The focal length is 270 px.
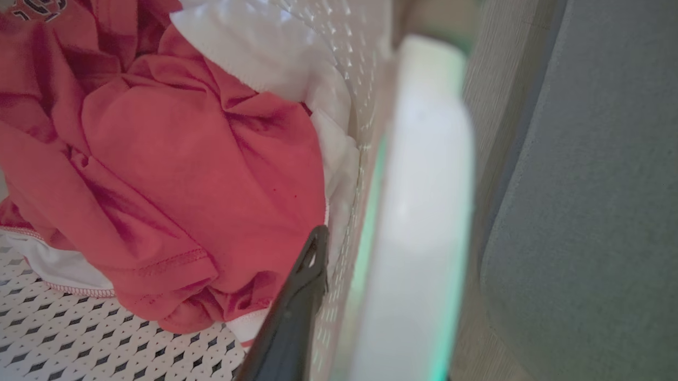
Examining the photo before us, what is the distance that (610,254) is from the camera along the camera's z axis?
0.533 feet

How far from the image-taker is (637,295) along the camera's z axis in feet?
0.475

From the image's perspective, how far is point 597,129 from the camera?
0.619 ft

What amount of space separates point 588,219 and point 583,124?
78 mm

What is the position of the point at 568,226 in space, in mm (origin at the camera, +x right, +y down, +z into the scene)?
(171, 27, 194)

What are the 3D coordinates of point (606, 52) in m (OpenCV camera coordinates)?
(0.209, -0.107, 0.196)

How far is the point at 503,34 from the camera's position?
39.1cm

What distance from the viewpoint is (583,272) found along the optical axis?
0.178 meters

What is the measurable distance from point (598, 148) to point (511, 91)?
25.0 centimetres

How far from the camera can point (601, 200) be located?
0.173 metres

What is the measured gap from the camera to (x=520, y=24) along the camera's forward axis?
39.0cm

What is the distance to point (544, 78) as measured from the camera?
0.260m

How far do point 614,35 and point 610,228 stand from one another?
153mm

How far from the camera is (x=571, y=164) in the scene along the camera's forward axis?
20.3cm

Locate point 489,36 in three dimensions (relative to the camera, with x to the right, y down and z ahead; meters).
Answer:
(0.226, -0.233, 0.392)
